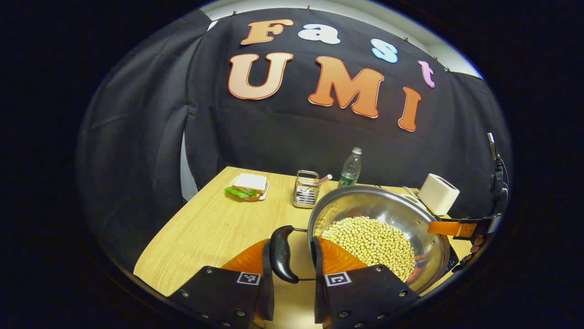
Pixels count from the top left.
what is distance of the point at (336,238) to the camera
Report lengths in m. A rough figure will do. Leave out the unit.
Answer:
0.20
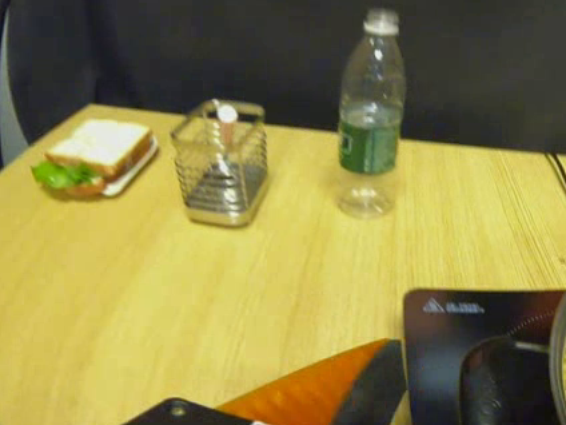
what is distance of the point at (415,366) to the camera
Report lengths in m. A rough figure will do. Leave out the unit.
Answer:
0.23
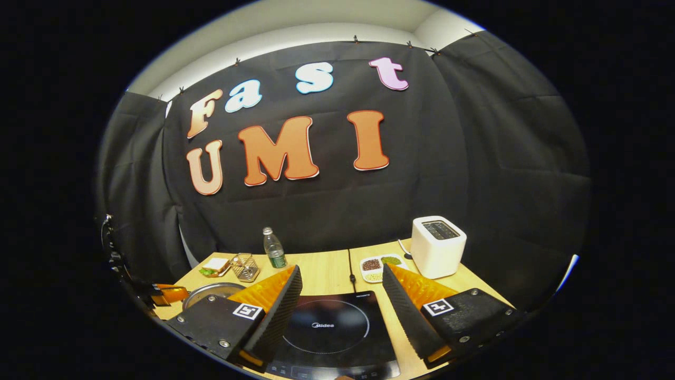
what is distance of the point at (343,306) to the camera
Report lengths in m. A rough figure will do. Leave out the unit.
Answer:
0.34
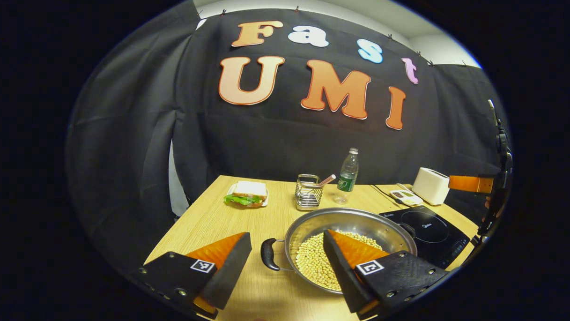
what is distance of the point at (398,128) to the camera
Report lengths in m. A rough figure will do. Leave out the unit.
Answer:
0.70
